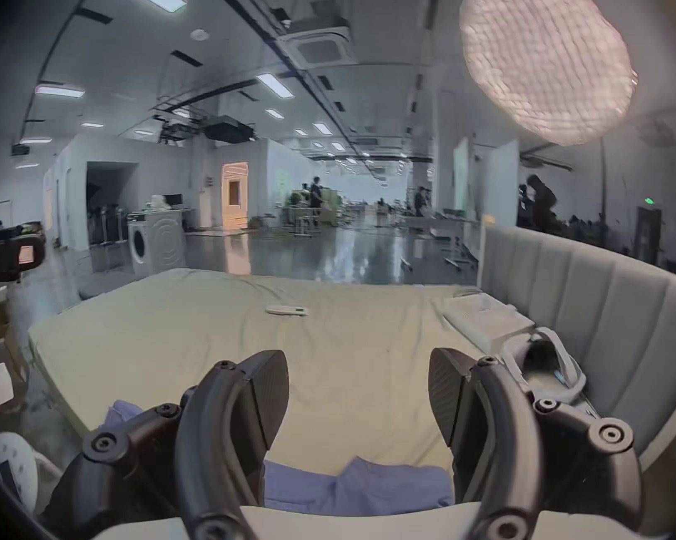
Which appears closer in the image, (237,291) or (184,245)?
(237,291)

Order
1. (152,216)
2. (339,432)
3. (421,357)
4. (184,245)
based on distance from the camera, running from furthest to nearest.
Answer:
(184,245) → (152,216) → (421,357) → (339,432)

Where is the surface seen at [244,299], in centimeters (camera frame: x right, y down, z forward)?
(-41.5, 13.7, 100.7)

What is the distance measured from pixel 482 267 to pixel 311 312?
2.896ft

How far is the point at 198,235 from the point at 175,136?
11.424 ft

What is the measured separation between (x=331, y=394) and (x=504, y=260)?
2.821ft

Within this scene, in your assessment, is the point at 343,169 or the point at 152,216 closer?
the point at 152,216

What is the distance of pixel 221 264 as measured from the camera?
350.9 centimetres

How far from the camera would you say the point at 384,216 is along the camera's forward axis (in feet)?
22.939

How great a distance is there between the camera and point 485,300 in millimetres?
687

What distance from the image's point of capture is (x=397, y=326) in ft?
2.633

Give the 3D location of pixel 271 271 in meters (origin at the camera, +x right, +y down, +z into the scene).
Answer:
(-0.933, 0.025, 3.260)

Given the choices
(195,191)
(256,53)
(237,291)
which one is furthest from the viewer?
(195,191)

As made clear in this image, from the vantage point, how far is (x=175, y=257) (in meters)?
2.629

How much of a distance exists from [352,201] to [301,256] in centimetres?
402.2

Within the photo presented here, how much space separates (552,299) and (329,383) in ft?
2.275

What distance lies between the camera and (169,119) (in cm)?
506.2

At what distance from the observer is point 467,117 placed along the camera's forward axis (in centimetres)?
488.2

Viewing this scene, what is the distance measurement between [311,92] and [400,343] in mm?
6175

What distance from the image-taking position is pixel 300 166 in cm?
750.1

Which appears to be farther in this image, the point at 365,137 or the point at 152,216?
the point at 365,137

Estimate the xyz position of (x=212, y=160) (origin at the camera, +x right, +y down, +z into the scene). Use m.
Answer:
(-4.390, -3.666, 6.911)

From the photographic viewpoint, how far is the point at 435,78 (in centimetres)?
337.5
